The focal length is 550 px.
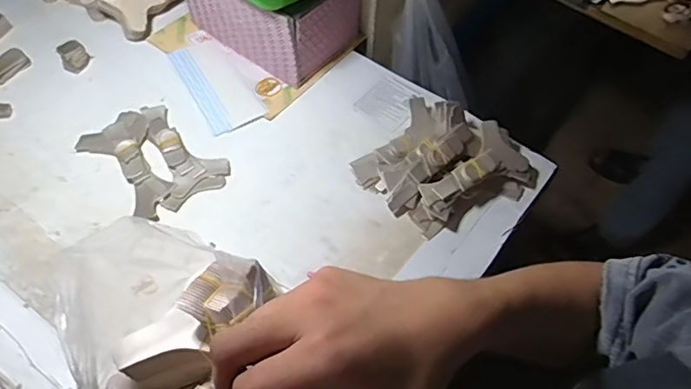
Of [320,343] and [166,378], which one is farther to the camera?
[166,378]

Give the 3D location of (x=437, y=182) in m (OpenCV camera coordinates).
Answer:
(0.127, -0.016, 0.757)

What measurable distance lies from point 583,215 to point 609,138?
325 mm

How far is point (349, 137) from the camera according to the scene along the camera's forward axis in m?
0.862

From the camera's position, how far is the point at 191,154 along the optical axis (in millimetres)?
842

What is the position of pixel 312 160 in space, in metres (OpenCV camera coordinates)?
(-0.051, -0.052, 0.836)

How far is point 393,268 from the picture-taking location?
0.745m

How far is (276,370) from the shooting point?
267mm

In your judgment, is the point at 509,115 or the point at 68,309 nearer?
the point at 68,309

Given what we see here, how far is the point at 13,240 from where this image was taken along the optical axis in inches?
29.10

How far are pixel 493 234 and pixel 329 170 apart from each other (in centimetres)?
25.6

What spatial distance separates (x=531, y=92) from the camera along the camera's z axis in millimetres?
1883

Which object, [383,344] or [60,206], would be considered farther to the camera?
[60,206]

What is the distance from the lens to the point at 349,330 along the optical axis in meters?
0.276

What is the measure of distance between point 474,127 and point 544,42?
0.947 metres

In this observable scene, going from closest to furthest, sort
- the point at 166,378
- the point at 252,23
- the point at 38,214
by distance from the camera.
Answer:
the point at 166,378 < the point at 38,214 < the point at 252,23

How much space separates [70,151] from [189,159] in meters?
0.191

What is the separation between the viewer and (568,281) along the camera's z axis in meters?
0.408

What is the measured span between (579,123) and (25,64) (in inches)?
63.95

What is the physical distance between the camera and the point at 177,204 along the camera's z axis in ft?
2.561

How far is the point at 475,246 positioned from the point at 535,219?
909 mm

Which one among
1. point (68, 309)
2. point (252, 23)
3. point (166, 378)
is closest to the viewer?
point (68, 309)

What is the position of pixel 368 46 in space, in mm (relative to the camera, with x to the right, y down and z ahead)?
(42, -271, 1001)
